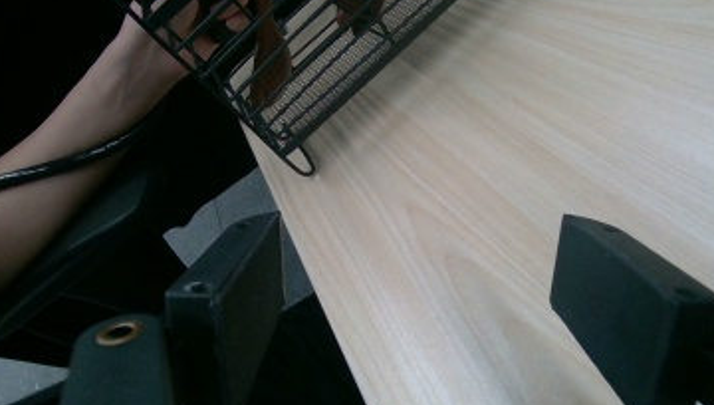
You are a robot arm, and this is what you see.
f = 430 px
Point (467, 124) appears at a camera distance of 239 millimeters.
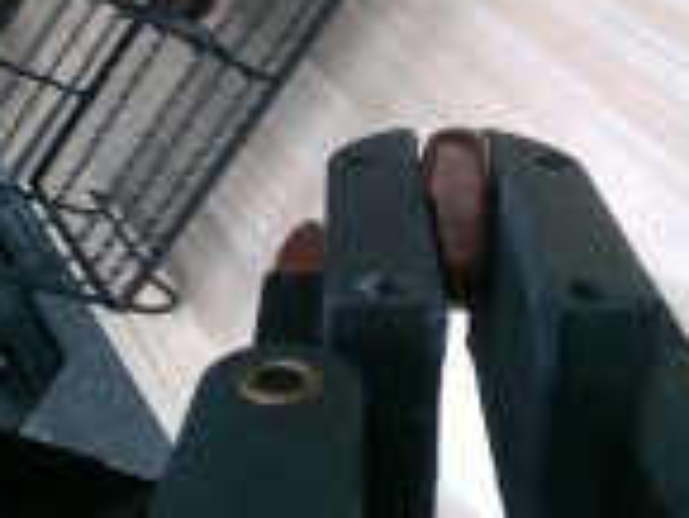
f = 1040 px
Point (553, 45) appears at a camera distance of 309 millimeters.
